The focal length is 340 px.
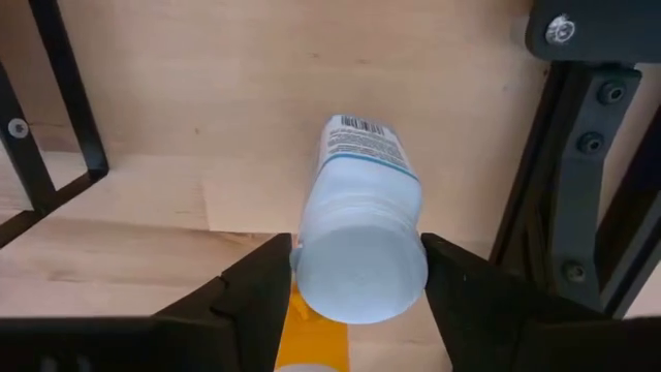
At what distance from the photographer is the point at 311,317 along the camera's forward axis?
0.193 metres

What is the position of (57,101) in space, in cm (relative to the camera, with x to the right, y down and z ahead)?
(-13.2, -4.3, 16.1)

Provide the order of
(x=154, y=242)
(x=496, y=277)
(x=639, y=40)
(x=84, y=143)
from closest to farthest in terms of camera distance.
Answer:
(x=496, y=277)
(x=639, y=40)
(x=84, y=143)
(x=154, y=242)

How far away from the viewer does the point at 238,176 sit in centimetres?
18.0

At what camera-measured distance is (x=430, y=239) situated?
0.328 feet

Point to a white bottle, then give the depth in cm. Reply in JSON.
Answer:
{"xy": [359, 243], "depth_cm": 9.5}

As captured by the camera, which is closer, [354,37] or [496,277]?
[496,277]

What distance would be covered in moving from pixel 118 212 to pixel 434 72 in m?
0.188

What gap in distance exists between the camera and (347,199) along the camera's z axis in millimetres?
102

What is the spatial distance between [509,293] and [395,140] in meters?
0.094

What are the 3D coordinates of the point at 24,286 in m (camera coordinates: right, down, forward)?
(-0.206, 0.066, 0.224)

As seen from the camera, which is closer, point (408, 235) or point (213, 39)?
point (408, 235)

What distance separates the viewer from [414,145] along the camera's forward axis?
16.9 cm

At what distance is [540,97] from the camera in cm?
15.6

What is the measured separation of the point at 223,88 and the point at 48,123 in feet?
0.305

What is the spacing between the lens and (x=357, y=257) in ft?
0.315

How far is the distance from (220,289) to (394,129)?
0.120 metres

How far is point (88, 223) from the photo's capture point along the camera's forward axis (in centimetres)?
19.8
